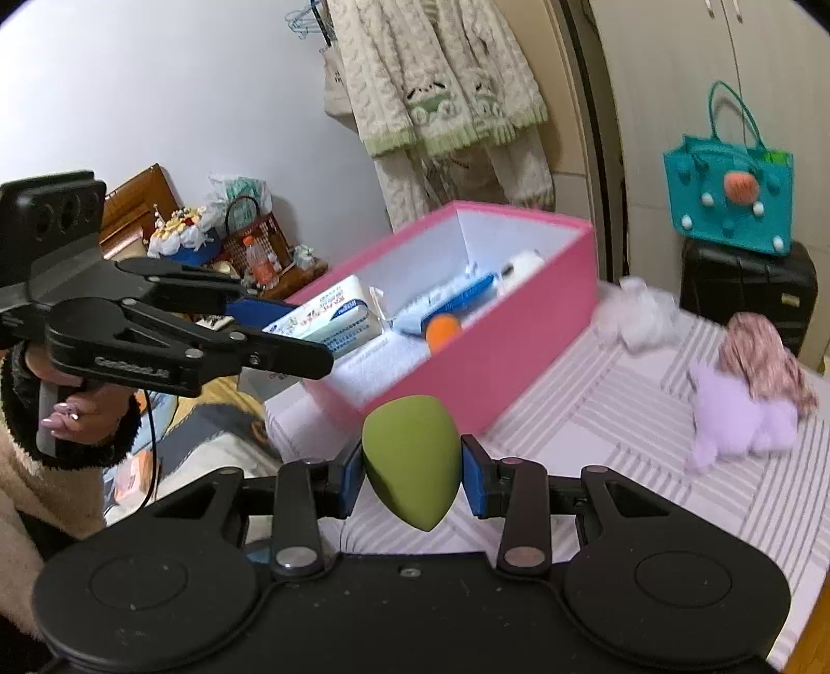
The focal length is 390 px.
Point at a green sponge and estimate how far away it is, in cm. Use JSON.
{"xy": [410, 436], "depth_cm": 13.7}
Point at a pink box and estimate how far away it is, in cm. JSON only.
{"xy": [482, 370], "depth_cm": 28.7}
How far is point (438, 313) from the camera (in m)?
0.413
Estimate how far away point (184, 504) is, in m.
0.078
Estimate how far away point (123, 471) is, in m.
0.701
